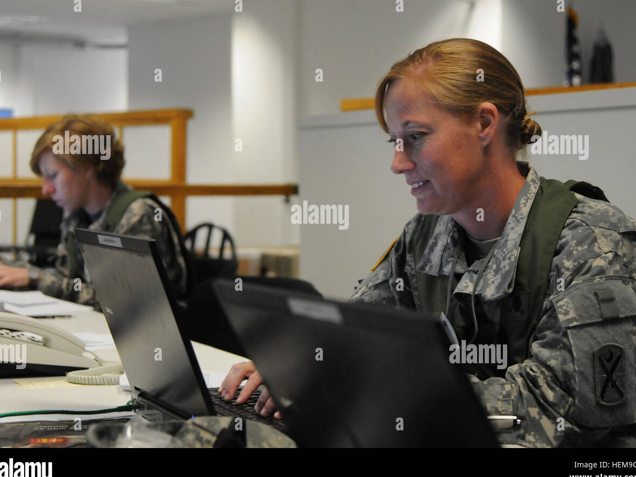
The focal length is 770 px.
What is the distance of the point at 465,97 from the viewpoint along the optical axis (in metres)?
1.29

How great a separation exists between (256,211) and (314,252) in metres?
4.19

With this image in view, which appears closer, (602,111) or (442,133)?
(442,133)

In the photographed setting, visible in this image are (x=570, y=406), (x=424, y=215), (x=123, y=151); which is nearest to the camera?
(x=570, y=406)

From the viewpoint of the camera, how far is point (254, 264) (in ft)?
20.7

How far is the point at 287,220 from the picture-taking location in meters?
7.42

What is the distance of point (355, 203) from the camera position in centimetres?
327

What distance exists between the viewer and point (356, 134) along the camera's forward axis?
3252 mm

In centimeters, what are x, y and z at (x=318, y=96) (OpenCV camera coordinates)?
(0, -134, 726)

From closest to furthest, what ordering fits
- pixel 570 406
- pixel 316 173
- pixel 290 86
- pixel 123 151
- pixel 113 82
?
pixel 570 406 < pixel 123 151 < pixel 316 173 < pixel 290 86 < pixel 113 82

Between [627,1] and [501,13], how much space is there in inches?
73.3

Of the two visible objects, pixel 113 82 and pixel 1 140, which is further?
pixel 113 82

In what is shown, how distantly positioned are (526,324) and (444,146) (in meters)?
0.33

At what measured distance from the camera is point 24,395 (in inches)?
53.1

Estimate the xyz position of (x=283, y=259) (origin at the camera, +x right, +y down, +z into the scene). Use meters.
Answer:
(-0.27, 0.17, 6.15)

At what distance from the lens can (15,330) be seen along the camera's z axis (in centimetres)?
151

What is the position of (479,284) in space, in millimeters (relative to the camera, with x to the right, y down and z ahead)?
(275, 78, 1311)

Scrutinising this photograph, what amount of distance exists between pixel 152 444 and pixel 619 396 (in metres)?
0.66

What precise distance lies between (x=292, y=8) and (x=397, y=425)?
7.00m

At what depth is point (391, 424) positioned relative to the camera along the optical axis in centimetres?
68

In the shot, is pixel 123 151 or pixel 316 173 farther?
pixel 316 173

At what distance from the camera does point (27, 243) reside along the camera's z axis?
5478mm

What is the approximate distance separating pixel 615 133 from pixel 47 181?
186 centimetres
